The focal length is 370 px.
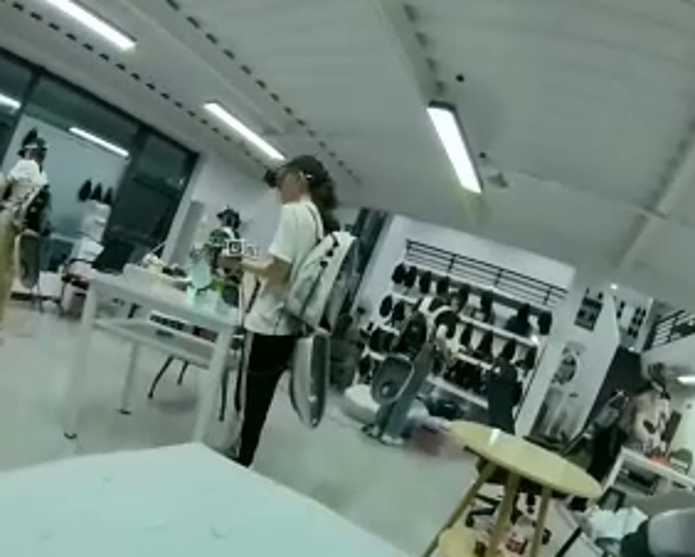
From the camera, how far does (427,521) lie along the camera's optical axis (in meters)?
1.72

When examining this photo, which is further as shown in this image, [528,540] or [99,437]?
[99,437]

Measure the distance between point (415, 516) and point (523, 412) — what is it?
2597 mm

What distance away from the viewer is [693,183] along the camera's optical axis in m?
2.14

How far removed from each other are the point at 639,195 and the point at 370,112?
256.6 centimetres

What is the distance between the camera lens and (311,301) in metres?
1.57

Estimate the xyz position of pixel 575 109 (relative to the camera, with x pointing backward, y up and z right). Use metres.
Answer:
(-2.367, 1.293, 1.489)

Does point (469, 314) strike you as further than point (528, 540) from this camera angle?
Yes

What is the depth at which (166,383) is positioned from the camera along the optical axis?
277.2 centimetres

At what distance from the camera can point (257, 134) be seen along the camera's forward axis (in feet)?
14.76

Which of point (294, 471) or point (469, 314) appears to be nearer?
point (294, 471)

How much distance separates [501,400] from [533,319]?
1.97 metres

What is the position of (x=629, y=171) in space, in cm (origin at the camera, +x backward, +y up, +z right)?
(-255.0, 102.2, 214.2)

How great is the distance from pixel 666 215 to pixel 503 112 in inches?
61.06

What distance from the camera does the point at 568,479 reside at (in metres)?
0.91

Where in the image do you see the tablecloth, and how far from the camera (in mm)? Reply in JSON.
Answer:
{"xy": [136, 550], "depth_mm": 295}

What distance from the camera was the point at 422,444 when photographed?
10.360 feet

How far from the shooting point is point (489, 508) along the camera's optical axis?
1950 millimetres
